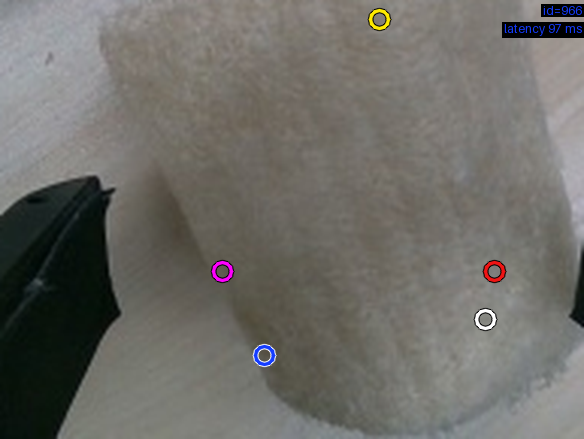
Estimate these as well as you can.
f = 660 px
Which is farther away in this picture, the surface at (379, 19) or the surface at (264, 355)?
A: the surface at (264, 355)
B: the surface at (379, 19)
A
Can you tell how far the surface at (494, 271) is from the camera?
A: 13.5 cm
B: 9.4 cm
B
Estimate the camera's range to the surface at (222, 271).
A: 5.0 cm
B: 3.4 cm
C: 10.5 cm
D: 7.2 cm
C
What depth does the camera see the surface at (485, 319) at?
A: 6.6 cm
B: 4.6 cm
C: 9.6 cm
C
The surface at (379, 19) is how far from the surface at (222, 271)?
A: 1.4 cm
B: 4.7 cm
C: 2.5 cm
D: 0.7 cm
B
